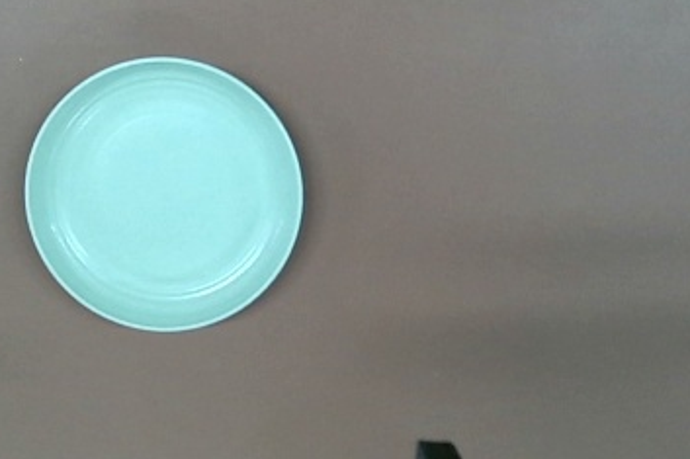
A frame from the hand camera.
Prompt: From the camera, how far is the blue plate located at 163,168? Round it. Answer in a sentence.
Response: Relative to the camera, the blue plate located at 163,168 sits at a depth of 55 centimetres.

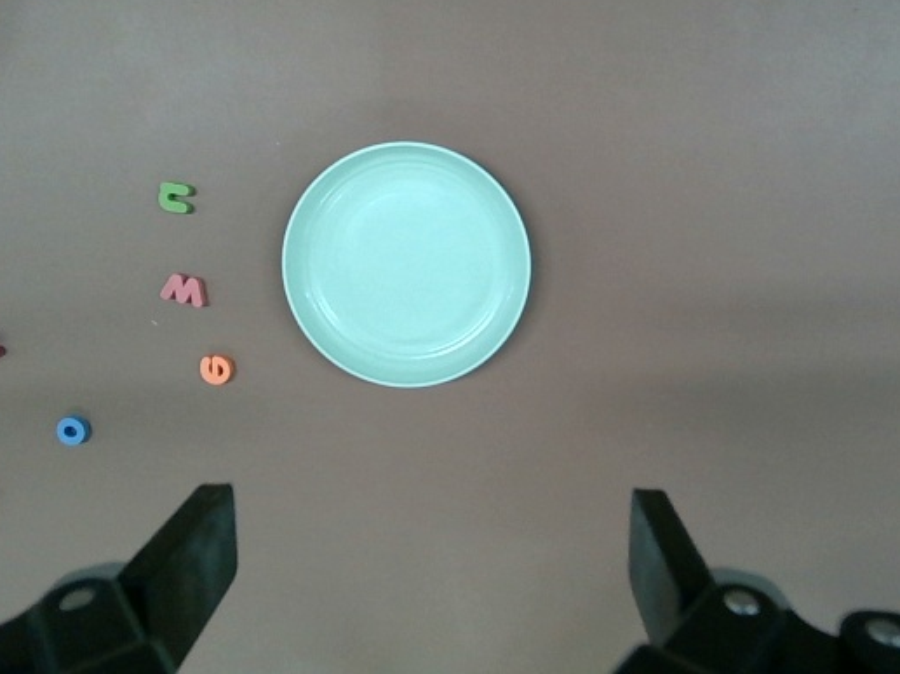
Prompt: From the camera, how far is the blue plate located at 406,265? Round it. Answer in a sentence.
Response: Relative to the camera, the blue plate located at 406,265 sits at a depth of 56 centimetres.

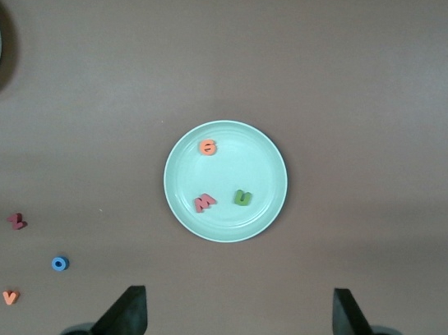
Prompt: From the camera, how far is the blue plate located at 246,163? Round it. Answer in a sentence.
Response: Relative to the camera, the blue plate located at 246,163 sits at a depth of 52 centimetres.

